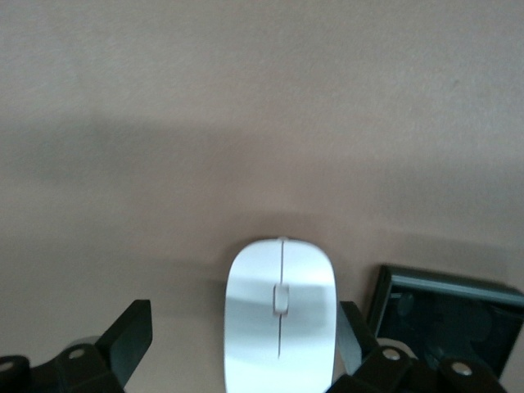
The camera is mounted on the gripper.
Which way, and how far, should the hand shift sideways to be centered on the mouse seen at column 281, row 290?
Right by 0.7 in.
